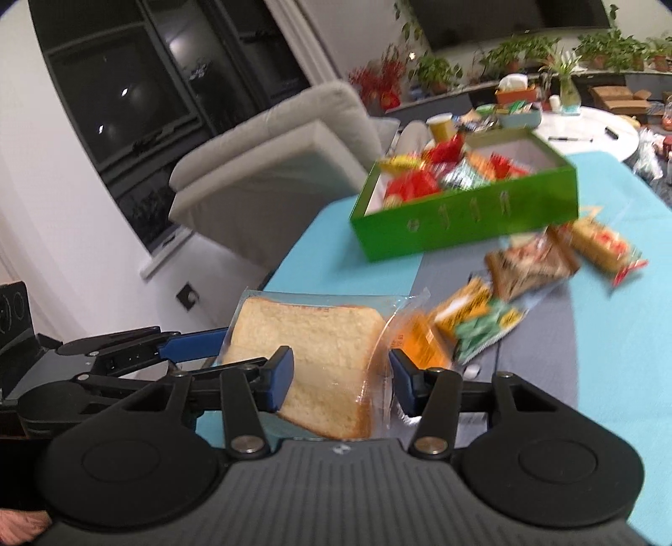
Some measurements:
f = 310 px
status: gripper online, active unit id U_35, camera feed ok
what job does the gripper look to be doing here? picking up packaged snacks
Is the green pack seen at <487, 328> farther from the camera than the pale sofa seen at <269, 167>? No.
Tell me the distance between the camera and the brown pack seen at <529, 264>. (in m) 0.253 m.
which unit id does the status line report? U_35
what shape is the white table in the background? round
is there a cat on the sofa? no
